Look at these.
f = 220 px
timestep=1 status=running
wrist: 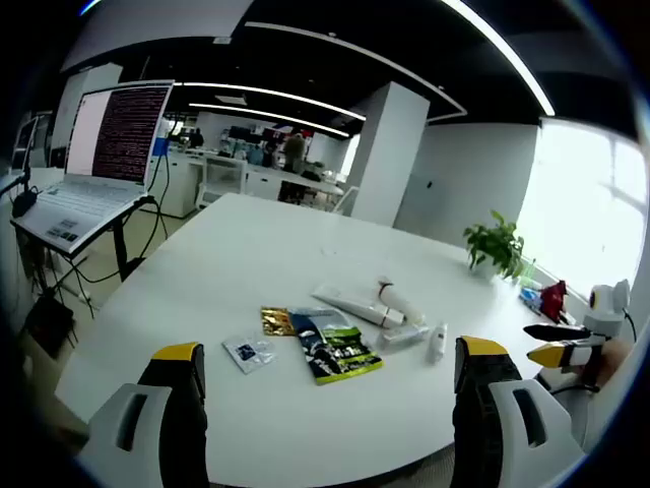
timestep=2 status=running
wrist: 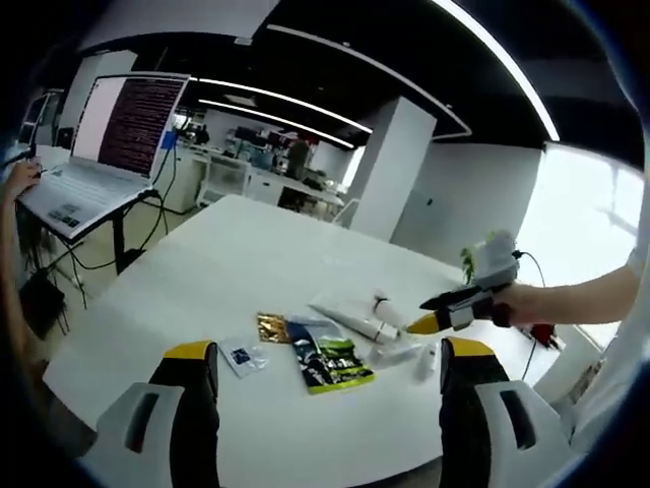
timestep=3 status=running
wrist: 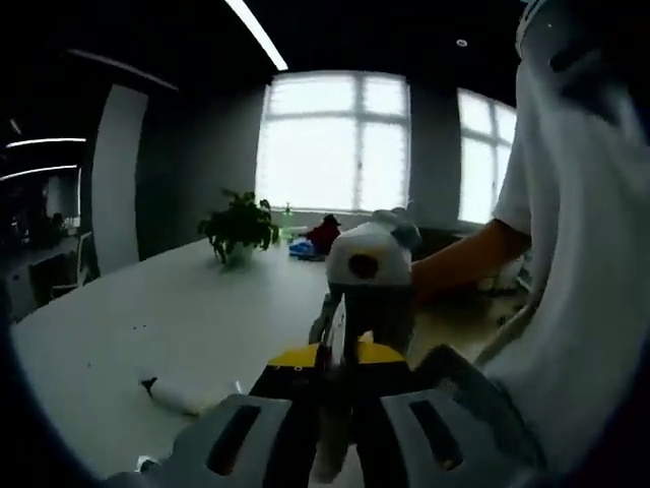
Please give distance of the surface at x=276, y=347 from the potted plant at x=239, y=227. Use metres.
about 0.62 m
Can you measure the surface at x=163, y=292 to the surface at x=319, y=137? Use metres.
about 2.23 m
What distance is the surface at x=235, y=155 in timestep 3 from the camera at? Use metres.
about 2.32 m
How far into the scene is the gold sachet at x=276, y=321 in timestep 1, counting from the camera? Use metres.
about 0.33 m
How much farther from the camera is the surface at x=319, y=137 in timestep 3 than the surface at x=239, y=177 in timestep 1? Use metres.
0.48 m
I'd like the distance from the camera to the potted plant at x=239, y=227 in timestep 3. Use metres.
about 0.90 m
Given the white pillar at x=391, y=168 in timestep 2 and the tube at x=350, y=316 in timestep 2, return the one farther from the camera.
the white pillar
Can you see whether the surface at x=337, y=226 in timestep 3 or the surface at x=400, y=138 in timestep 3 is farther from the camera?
the surface at x=400, y=138 in timestep 3
